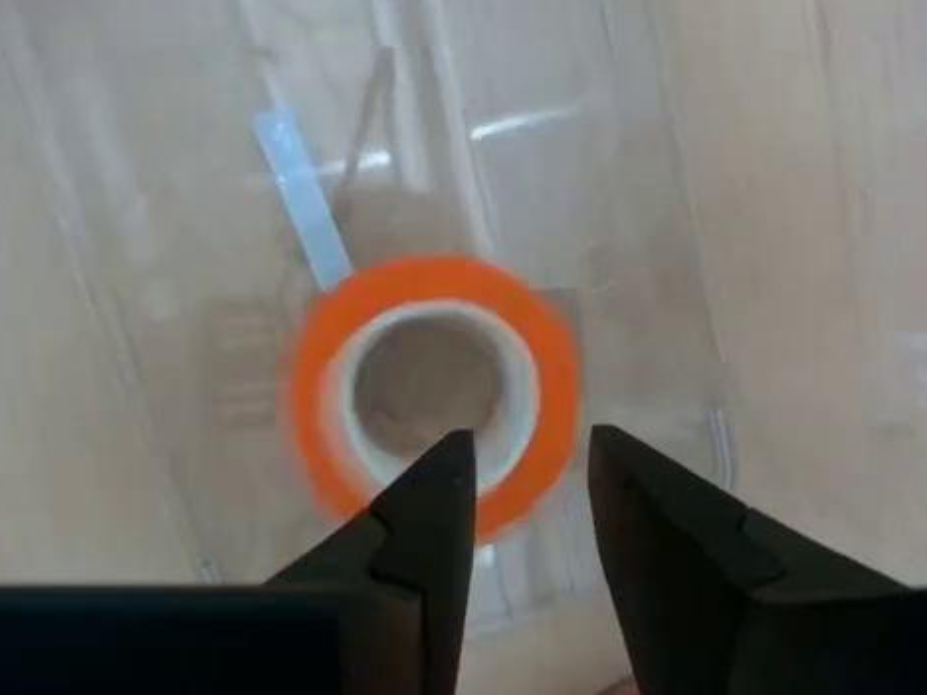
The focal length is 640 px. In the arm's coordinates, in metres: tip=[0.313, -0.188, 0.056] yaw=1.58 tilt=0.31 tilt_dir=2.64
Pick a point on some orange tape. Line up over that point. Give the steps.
Orange tape: pixel (430, 391)
Where the gripper would land: (474, 393)
Offset right in the picture ≈ -0.011 m
Offset up in the picture ≈ 0.001 m
Picture right, in the arm's axes = (cos(yaw), sin(yaw)) = (cos(1.58), sin(1.58)) = (-0.009, 1.000)
Picture up, in the arm's axes = (-sin(yaw), cos(yaw)) = (-1.000, -0.009)
Move = offset right * picture right + offset up * picture up = -0.011 * (-0.009, 1.000) + 0.001 * (-1.000, -0.009) = (-0.001, -0.011) m
New position = tip + move = (0.313, -0.188) + (-0.001, -0.011) = (0.312, -0.199) m
Length of the move = sqrt((-0.001)^2 + (-0.011)^2) = 0.011 m
Lined up before the move (within 0.02 m)? 0.011 < 0.02, so yes
